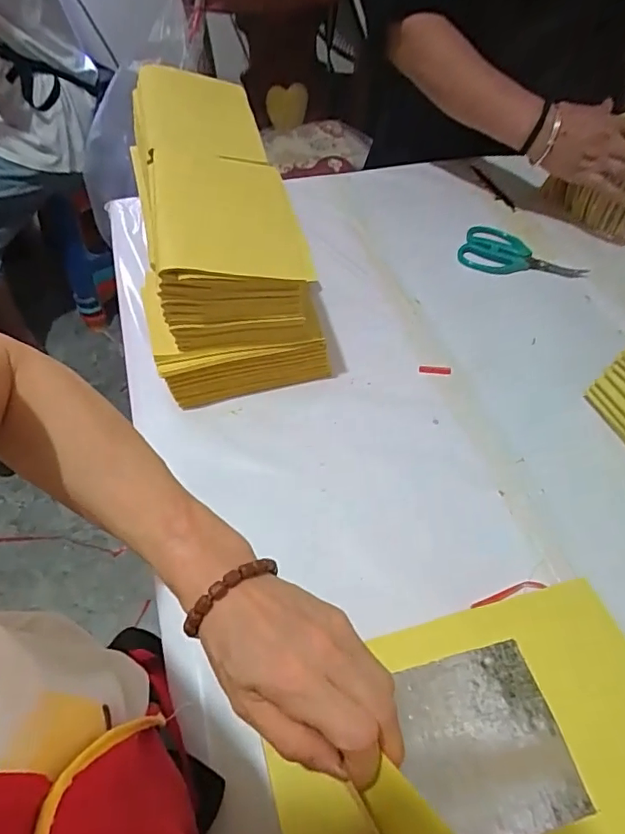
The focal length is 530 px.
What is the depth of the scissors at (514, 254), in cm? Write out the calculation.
Edge pixels: (464, 242), (583, 277)
True size across the view: about 15.5 cm
Apparent size = sqrt((583 - 464)^2 + (277 - 242)^2) = 124 px
Distance = focal length * true size / apparent size = 530 * 15.5 / 124 = 66.2 cm
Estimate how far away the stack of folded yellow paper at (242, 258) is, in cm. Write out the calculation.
Edge pixels: (170, 66), (226, 400)
True size across the view: about 34.0 cm
Apparent size = sqrt((226 - 170)^2 + (400 - 66)^2) = 339 px
Distance = focal length * true size / apparent size = 530 * 34.0 / 339 = 53.2 cm
